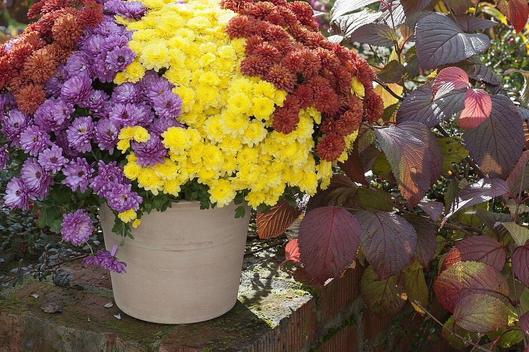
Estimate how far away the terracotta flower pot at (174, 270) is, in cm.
214.0
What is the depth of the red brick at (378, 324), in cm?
241.3
